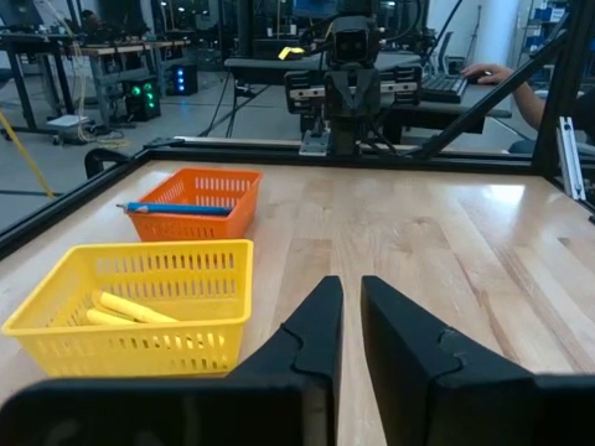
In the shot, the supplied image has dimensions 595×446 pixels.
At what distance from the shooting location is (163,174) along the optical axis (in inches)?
27.42

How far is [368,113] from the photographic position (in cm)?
53.7

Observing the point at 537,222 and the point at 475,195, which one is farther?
the point at 475,195

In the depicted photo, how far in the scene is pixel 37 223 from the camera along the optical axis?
49.7 centimetres

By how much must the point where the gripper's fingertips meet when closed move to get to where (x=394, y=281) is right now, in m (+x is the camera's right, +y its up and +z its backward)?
(0.083, -0.040, -0.292)

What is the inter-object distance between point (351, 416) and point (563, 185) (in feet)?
1.962

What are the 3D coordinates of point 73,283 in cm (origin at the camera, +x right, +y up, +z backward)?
(-18.1, -4.9, -33.3)

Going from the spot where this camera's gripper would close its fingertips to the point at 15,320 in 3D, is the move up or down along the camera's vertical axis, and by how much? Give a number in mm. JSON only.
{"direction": "down", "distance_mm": 42}

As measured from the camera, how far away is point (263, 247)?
0.466 metres

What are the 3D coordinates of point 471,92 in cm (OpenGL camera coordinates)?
(50.0, 37.5, -112.4)

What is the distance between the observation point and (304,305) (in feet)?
0.281

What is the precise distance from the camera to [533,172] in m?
0.704

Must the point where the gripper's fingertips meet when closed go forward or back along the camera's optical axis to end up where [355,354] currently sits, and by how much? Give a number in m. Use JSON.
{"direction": "forward", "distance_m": 0.201}

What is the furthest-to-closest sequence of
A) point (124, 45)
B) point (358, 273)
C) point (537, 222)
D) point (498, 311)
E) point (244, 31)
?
point (124, 45) > point (244, 31) > point (537, 222) > point (358, 273) > point (498, 311)

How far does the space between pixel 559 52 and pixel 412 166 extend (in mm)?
291

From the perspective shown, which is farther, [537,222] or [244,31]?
[244,31]

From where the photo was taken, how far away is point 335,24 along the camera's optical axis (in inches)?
20.99

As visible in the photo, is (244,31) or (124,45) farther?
(124,45)

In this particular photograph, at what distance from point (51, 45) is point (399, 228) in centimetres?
427.4

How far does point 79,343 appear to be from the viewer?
0.263 m

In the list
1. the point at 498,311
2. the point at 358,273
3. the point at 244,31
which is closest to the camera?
the point at 498,311

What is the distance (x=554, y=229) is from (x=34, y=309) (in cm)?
56.4

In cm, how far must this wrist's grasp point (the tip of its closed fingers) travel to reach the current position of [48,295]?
27.7

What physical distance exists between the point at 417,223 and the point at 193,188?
30.0 centimetres

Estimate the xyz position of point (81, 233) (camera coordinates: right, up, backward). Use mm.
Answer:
(-262, -13, -497)

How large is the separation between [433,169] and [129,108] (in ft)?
14.933

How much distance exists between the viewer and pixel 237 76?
1.184 m
